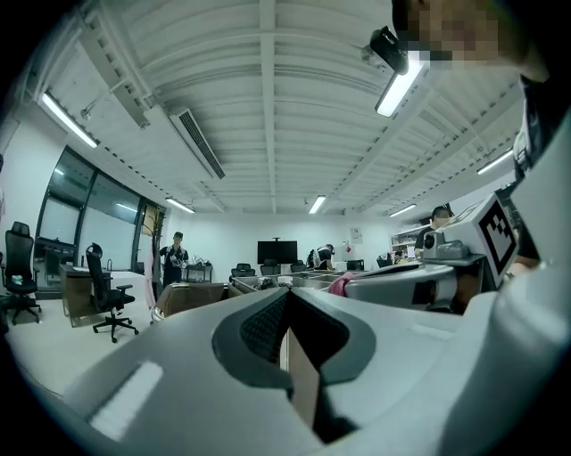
**Question:** Does the spot at (x=235, y=301) lie beyond 5 centimeters of the camera? True or false?
**Answer:** True.

**Question:** Find the depth of the spot at (x=248, y=326).
**Answer:** 6.0 centimeters.

**Question:** What is the depth value of the spot at (x=257, y=322)?
**Answer:** 6.7 centimeters.

